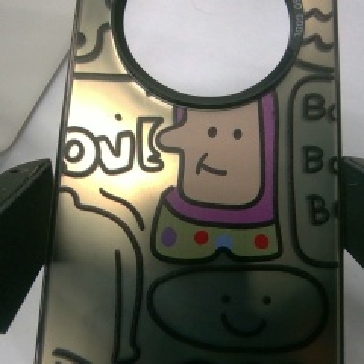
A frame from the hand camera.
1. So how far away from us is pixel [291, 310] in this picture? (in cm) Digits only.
8.1
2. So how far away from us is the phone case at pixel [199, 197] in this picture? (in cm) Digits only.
8.0
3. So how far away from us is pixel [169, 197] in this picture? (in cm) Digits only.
8.0
